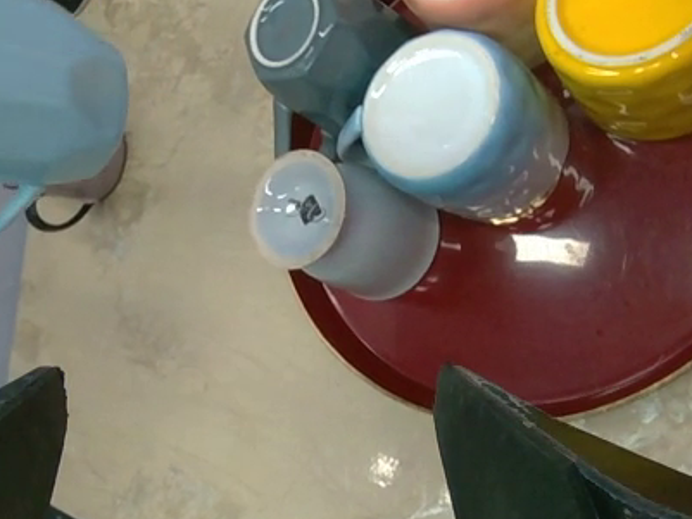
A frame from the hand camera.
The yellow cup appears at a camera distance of 27.6 cm.
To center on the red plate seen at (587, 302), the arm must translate right.
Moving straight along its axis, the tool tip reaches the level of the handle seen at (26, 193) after 13.5 cm.
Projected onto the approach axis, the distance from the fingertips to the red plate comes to 15.1 cm.
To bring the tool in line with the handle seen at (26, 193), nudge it left.
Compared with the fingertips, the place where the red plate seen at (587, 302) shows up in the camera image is higher.
